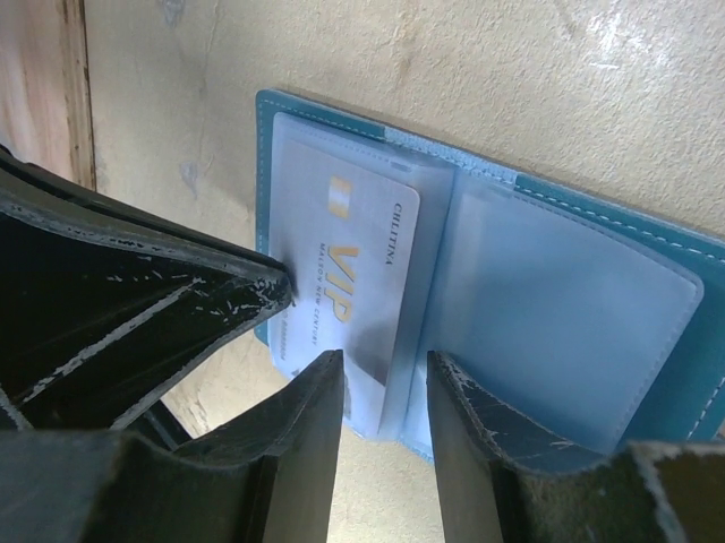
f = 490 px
Is the card holder at column 608, row 316 positioned less than 0.1 meters from the arm's fingertips?
[A] Yes
[B] No
A
How far ahead of the fingertips, in the direction they point, is the wooden board at column 18, row 36?
[A] 0.333 meters
[B] 0.512 meters
[C] 0.217 meters
C
How much do the fingers need to go left or right to get in line with the wooden board at column 18, row 36?
[A] 0.216 meters right
[B] 0.216 meters left
B
